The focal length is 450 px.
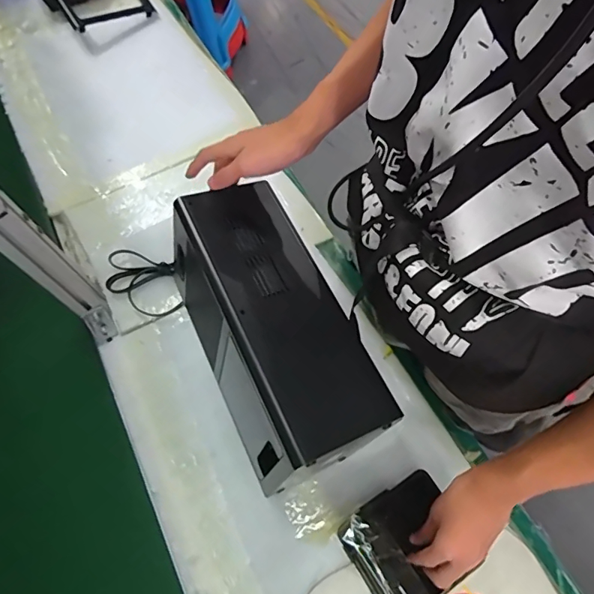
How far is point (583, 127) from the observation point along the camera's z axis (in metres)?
0.204

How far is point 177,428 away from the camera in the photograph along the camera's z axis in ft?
2.161

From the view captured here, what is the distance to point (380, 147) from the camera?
371 millimetres

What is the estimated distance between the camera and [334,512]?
23.48 inches

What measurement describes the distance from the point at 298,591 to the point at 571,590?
0.343 meters

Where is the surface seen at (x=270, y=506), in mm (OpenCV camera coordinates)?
(-36, 280, 601)

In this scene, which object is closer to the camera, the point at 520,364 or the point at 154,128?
the point at 520,364

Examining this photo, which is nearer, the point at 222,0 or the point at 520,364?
the point at 520,364

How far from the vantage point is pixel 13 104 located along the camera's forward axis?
928mm

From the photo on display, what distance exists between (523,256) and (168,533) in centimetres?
57.2

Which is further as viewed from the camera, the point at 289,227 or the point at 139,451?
the point at 139,451

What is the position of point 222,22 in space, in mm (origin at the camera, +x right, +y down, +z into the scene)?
(-318, -1166, 1917)

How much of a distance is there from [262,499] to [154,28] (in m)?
1.047

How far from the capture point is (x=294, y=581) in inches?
22.17

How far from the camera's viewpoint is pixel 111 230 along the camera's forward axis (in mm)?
798

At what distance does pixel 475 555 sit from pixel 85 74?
3.686 ft

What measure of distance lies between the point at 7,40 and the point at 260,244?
0.934m

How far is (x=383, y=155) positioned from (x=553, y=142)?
16.1 centimetres

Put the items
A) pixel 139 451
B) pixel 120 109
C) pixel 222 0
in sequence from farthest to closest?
pixel 222 0 → pixel 120 109 → pixel 139 451

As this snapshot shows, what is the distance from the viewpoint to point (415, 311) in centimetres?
41.5

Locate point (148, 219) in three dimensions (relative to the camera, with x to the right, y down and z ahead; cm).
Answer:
(-26.9, -14.0, 81.5)

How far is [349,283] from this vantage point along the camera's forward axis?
756 millimetres

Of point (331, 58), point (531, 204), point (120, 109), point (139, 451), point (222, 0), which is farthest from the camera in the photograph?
point (331, 58)
